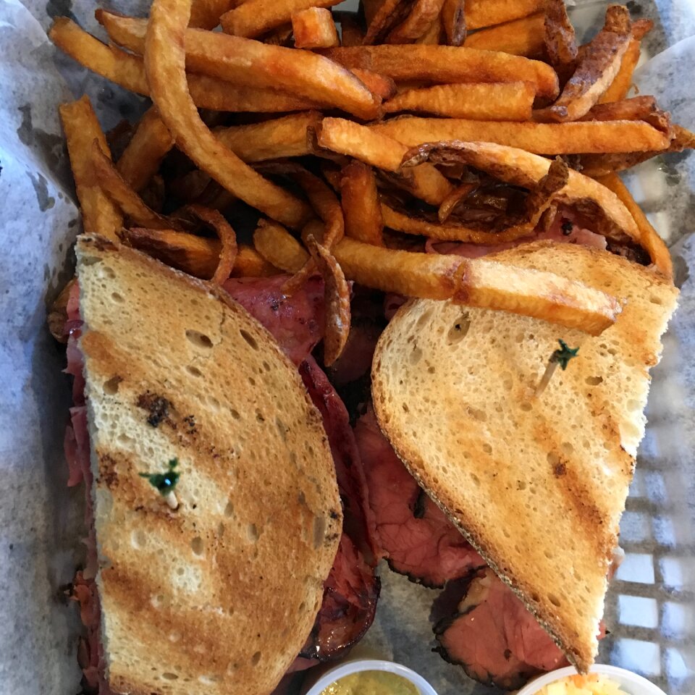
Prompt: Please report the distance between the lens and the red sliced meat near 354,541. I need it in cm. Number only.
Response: 29.4

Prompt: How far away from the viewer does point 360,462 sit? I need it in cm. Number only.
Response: 28.8

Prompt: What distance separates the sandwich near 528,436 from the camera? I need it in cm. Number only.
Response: 26.8

